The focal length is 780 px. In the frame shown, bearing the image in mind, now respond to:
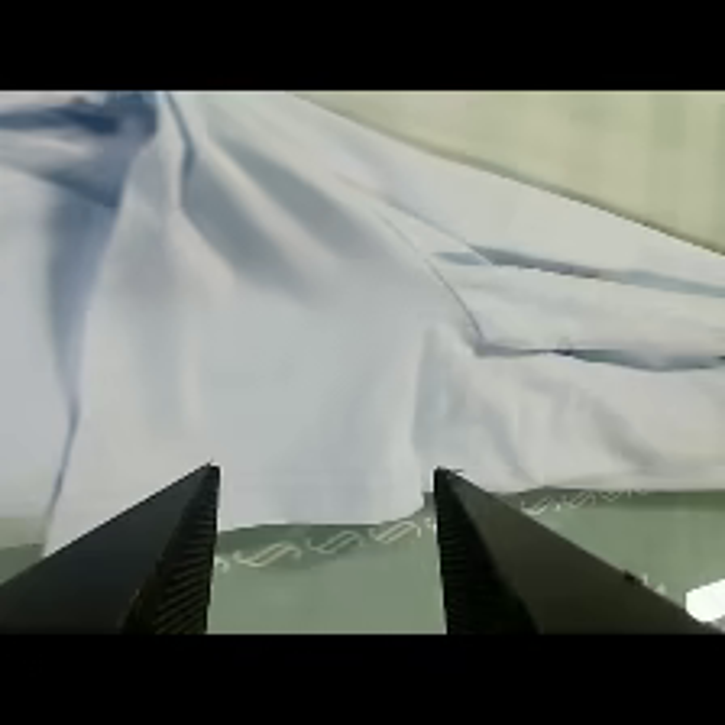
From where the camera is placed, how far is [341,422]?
1.144 ft

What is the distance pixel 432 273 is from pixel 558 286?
0.309 feet

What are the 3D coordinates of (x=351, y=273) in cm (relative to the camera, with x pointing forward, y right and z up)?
(34.6, 0.6, 4.5)

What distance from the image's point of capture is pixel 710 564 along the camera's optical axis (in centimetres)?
54.1

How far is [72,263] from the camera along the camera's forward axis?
0.274m

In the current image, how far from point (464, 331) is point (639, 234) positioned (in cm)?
15.5

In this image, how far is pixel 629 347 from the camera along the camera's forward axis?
0.473 meters

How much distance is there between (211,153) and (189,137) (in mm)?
11

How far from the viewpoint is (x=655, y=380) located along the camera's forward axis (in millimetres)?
492

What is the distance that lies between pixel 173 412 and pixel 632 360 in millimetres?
302

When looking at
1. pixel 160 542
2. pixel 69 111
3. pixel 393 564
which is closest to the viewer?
pixel 160 542

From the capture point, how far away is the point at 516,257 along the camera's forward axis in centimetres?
40.8

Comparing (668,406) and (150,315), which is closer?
(150,315)

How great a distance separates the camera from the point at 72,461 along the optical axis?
27.9cm

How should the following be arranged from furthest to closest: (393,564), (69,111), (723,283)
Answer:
(723,283)
(393,564)
(69,111)

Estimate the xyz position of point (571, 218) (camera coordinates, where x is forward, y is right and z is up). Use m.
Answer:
(0.431, 0.129, 0.087)

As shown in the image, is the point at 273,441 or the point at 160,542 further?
the point at 273,441

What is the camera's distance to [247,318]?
0.317m

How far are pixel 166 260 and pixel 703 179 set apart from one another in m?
0.379

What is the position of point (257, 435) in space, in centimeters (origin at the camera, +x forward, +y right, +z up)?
(32.4, -3.4, -2.5)

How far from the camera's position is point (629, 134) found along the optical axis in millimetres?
456

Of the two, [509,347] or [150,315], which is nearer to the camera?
[150,315]

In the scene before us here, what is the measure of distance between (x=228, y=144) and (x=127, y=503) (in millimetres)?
144
